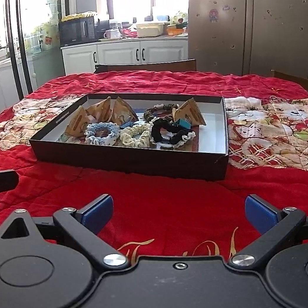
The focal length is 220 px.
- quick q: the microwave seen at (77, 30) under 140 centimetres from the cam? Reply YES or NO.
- NO
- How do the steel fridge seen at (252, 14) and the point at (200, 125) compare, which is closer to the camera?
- The point at (200, 125) is nearer the lens.
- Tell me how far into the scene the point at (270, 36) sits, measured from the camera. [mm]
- Roughly 1176 millimetres.
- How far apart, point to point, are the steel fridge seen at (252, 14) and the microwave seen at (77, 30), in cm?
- roughly 164.8 centimetres
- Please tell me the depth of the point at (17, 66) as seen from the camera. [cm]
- Approximately 164.2 centimetres.
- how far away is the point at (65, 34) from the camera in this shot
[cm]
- Approximately 193.4 centimetres.
